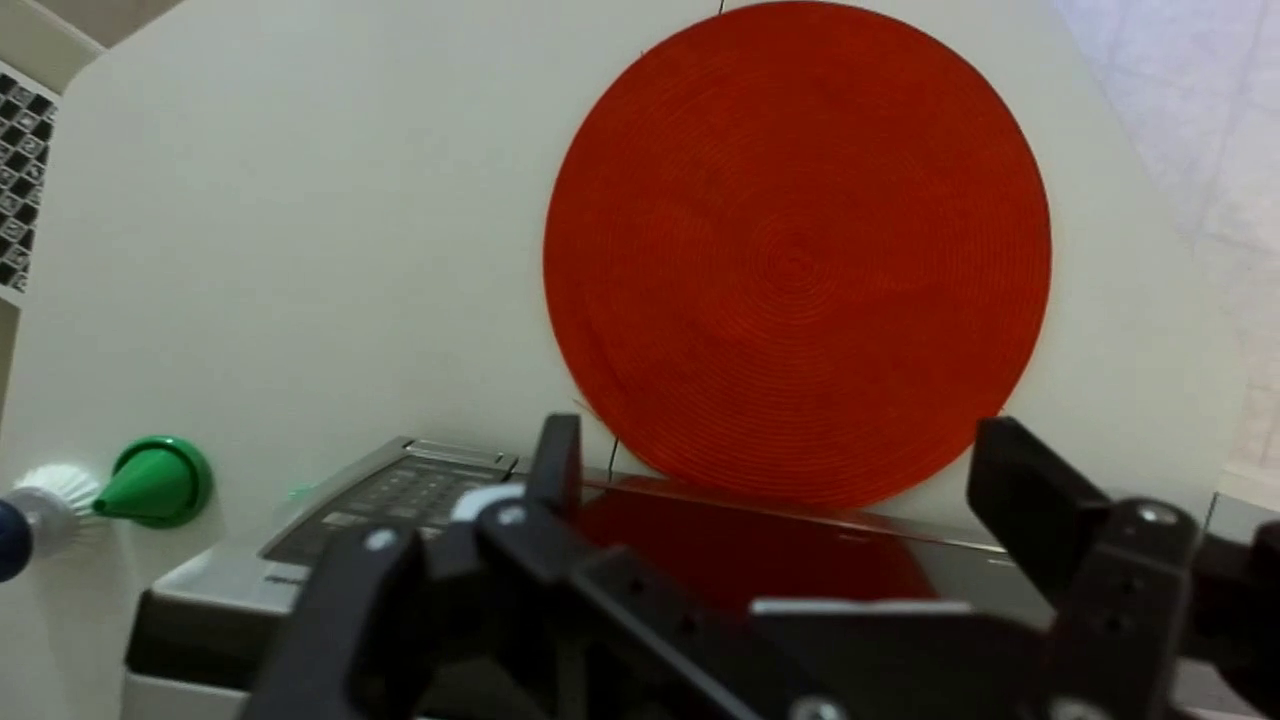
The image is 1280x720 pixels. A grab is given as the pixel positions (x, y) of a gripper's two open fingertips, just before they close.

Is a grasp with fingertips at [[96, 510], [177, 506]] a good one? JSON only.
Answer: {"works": true}

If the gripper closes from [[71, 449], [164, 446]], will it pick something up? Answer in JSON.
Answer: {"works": false, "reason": "misses"}

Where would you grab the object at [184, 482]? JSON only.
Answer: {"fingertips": [[123, 458], [132, 536]]}

